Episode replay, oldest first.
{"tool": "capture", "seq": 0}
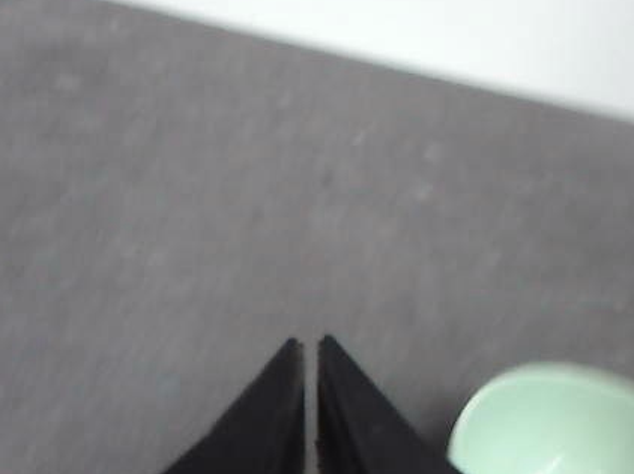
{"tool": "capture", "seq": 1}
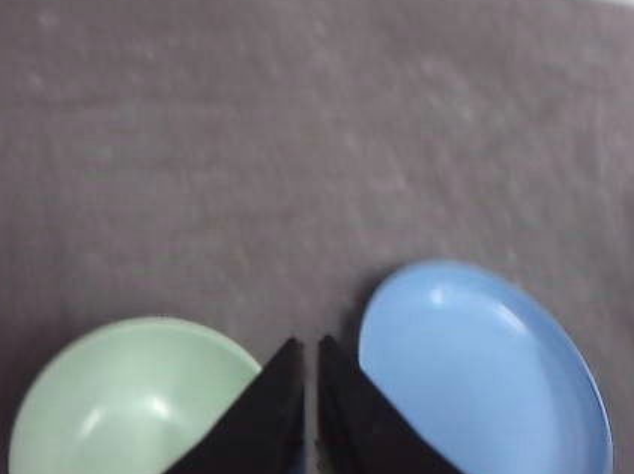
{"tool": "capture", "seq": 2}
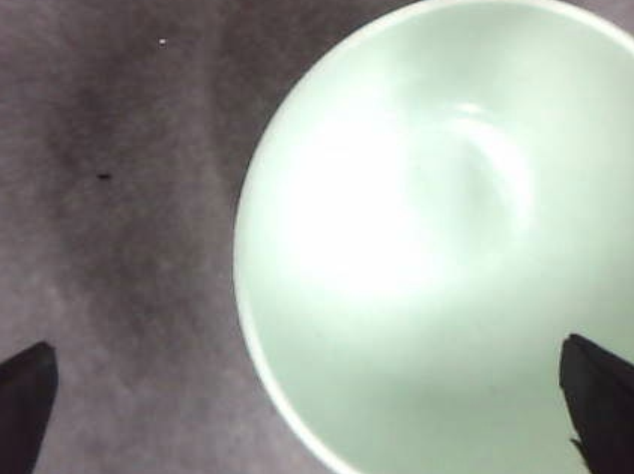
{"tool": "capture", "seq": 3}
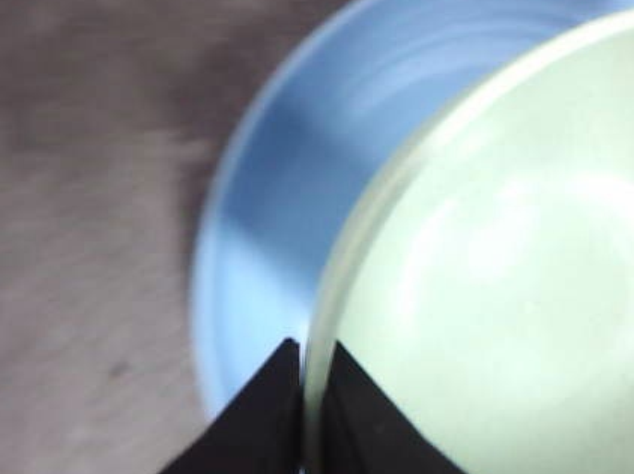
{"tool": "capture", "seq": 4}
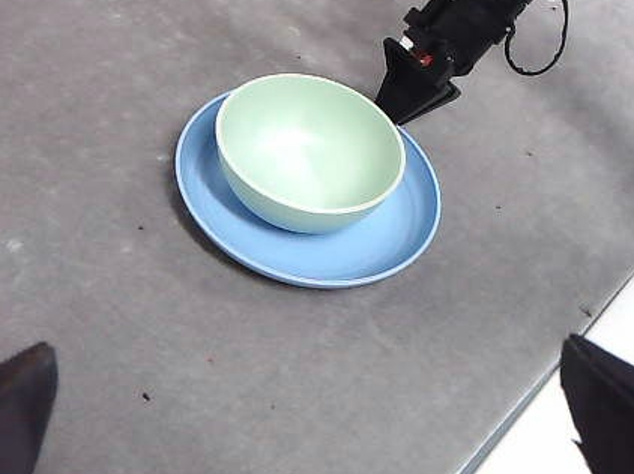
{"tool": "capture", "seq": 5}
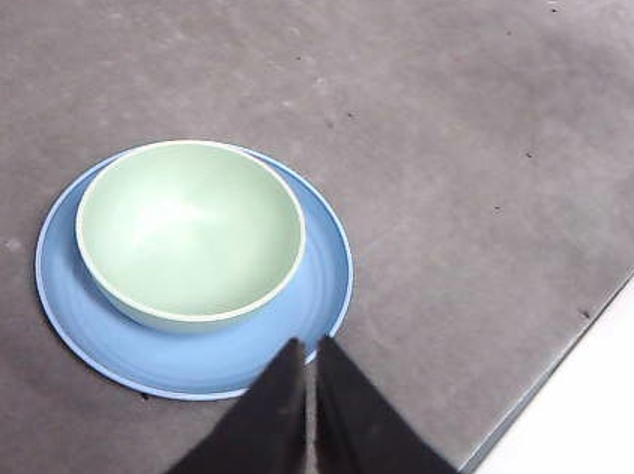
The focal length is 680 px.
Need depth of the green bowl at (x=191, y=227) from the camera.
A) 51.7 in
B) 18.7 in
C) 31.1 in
B) 18.7 in

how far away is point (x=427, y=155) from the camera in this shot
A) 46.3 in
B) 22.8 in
B) 22.8 in

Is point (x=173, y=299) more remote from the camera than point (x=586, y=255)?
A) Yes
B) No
B) No

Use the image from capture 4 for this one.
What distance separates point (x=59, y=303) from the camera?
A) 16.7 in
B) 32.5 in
A) 16.7 in

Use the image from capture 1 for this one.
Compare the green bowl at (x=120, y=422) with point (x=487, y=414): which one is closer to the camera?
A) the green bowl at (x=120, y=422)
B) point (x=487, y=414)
A) the green bowl at (x=120, y=422)

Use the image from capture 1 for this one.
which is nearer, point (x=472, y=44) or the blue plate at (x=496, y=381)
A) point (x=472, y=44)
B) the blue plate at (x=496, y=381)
B) the blue plate at (x=496, y=381)

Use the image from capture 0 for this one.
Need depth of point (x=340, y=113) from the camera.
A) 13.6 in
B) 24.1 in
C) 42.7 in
B) 24.1 in

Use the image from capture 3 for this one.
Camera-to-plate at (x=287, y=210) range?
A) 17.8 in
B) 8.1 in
B) 8.1 in

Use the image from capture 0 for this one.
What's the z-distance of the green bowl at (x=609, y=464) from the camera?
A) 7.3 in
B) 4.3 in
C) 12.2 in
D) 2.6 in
C) 12.2 in

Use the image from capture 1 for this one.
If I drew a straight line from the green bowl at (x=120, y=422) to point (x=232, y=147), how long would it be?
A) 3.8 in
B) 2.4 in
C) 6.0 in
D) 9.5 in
D) 9.5 in

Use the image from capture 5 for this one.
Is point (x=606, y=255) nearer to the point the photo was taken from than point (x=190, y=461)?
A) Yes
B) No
B) No

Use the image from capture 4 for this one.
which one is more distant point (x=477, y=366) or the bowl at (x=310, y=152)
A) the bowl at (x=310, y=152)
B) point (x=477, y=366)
A) the bowl at (x=310, y=152)

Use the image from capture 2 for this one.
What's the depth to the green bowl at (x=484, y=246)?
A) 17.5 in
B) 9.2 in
B) 9.2 in

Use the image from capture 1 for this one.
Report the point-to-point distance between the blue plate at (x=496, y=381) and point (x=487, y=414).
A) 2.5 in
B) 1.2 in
B) 1.2 in

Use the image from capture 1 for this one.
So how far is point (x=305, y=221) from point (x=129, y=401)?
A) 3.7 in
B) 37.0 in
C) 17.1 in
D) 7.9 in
D) 7.9 in

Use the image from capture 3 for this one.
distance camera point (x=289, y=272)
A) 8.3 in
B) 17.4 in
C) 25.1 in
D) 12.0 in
A) 8.3 in

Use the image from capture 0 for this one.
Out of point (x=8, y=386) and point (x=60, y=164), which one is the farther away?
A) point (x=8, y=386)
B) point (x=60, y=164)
B) point (x=60, y=164)

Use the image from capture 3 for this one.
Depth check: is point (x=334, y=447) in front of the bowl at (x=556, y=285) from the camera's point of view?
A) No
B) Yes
B) Yes

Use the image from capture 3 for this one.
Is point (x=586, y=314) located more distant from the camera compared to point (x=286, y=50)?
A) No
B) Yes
A) No

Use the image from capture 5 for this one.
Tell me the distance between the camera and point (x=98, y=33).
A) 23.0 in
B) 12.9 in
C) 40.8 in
A) 23.0 in

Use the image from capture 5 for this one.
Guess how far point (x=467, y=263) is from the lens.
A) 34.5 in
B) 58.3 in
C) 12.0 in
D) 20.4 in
D) 20.4 in

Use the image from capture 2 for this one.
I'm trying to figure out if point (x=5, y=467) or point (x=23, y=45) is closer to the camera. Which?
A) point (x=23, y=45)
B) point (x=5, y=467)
B) point (x=5, y=467)

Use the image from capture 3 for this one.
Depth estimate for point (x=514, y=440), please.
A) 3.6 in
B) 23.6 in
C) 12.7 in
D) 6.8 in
D) 6.8 in

